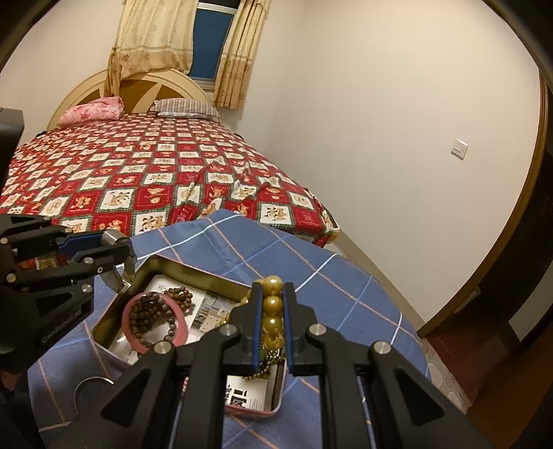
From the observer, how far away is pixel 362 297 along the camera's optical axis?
0.344 metres

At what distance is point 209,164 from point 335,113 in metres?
1.353

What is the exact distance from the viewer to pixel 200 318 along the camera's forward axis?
25.0cm

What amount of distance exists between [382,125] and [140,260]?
1.502 m

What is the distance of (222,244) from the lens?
361 millimetres

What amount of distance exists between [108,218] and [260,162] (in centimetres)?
66.6

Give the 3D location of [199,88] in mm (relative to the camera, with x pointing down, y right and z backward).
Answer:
(-1467, -700, -1659)

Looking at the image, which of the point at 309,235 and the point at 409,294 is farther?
the point at 409,294

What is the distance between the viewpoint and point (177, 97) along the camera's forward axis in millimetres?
1513

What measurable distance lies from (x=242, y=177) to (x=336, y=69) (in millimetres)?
1612

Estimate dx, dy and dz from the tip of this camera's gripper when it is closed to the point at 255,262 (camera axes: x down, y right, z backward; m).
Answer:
(0.008, -0.025, -0.227)

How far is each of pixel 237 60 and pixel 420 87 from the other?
1702 mm

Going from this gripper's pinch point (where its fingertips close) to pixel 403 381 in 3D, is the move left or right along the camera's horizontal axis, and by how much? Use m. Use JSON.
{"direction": "right", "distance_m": 0.042}

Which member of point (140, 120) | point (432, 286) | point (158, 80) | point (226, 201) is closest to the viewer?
point (226, 201)

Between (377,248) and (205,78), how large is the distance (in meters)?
2.277

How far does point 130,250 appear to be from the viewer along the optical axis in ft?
0.536

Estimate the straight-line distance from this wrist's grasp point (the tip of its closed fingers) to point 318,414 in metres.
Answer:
0.184

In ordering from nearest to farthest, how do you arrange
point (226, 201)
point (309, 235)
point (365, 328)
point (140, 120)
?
point (365, 328) < point (226, 201) < point (309, 235) < point (140, 120)

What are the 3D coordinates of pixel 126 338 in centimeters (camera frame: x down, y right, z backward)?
(11.7, -16.4, -18.0)

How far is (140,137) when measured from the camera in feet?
2.787

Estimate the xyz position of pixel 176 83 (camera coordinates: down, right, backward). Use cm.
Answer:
(-149.2, -91.6, -152.4)

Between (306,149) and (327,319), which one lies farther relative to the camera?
(306,149)

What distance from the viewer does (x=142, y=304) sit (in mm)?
208

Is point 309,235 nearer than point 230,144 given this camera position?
Yes

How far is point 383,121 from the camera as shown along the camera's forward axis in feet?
3.699

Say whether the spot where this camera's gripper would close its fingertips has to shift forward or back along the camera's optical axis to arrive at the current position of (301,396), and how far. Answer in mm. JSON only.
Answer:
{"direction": "forward", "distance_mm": 64}

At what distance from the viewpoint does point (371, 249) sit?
53.96 inches
